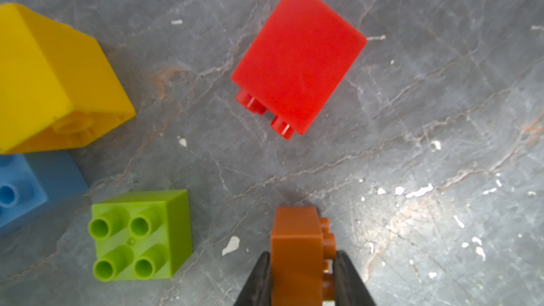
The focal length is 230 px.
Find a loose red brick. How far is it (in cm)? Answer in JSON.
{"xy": [299, 58], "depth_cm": 7.8}
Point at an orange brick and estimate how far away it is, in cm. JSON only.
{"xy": [293, 230], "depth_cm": 8.6}
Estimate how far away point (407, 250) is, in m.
0.115
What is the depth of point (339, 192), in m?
0.113
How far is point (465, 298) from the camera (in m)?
0.117
